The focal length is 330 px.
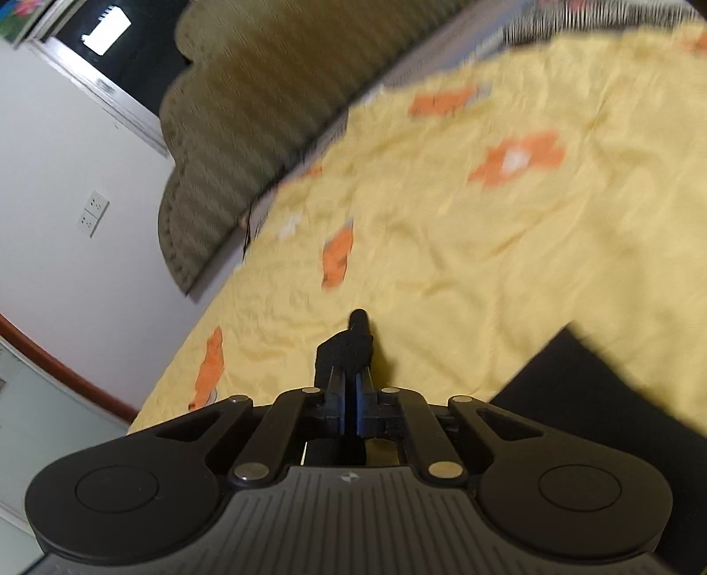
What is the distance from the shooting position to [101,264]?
41.52 inches

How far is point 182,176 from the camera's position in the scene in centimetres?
101.2

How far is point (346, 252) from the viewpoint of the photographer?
316 millimetres

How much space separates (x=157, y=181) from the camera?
40.42 inches

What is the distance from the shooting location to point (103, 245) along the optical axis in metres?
1.03

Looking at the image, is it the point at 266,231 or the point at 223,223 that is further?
the point at 223,223

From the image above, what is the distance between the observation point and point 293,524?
44 millimetres

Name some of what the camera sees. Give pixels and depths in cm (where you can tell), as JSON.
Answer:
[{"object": "window", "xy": [105, 31]}, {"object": "pants", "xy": [587, 398], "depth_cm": 10.0}]

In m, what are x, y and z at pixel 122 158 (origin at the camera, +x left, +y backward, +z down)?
(0.871, -0.945, -0.529)

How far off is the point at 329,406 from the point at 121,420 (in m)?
1.72

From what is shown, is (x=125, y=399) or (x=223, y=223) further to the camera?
(x=125, y=399)

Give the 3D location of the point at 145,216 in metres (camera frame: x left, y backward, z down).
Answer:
(0.790, -1.056, -0.312)

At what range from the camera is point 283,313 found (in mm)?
352

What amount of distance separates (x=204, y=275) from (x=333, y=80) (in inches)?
35.32

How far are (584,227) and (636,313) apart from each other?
0.194 ft

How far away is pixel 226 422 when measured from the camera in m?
0.07

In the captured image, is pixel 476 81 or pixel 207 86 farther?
pixel 207 86
